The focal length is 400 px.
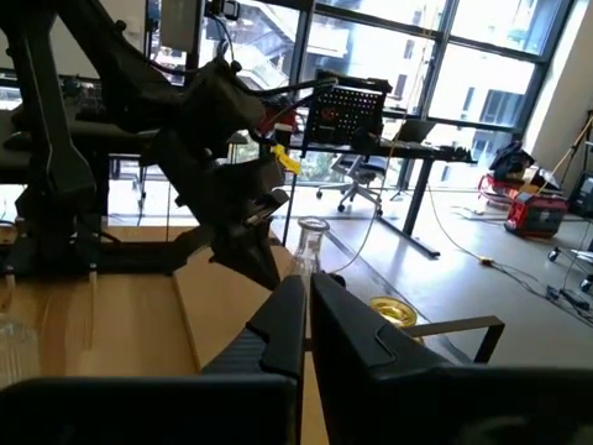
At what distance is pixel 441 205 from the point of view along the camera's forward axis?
173.37 inches

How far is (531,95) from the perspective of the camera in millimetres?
4776

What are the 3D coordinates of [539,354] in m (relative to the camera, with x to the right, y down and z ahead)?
(1.287, 0.702, 2.205)

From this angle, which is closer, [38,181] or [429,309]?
[38,181]

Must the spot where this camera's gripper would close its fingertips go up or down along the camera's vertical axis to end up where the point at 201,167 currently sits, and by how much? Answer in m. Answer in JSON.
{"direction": "up", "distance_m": 0.076}

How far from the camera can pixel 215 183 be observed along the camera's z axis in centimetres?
41.0

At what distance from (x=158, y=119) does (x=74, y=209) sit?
24.9 cm

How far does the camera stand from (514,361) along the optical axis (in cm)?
210.3

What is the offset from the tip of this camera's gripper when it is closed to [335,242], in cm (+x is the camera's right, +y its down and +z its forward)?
(28.9, 13.9, 301.2)

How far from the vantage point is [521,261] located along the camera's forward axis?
339.5 cm

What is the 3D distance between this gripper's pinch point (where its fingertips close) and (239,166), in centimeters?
30.3

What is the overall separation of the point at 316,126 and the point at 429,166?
1.348 metres

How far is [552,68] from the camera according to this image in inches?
181.77

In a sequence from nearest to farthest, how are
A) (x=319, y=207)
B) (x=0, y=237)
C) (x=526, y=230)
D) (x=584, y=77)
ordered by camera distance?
(x=0, y=237)
(x=319, y=207)
(x=526, y=230)
(x=584, y=77)

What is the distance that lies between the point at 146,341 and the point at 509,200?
4.759 meters

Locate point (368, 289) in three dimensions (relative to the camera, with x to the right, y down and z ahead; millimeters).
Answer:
(445, 421, 2536)

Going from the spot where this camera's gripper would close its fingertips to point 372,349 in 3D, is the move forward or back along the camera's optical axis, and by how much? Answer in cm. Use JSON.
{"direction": "back", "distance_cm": 4.4}

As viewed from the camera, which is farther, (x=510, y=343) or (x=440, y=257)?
(x=440, y=257)

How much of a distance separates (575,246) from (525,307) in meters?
1.701

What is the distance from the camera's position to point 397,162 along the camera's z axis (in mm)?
4146

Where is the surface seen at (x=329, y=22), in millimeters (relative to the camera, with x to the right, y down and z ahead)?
(281, -1765, 3554)

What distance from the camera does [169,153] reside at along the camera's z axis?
41.3cm

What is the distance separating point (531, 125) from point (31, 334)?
18.076ft

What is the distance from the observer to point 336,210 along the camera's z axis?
12.286 ft

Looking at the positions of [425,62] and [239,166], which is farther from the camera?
[425,62]

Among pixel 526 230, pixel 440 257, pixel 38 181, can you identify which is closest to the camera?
pixel 38 181

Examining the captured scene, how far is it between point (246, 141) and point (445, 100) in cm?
449.3
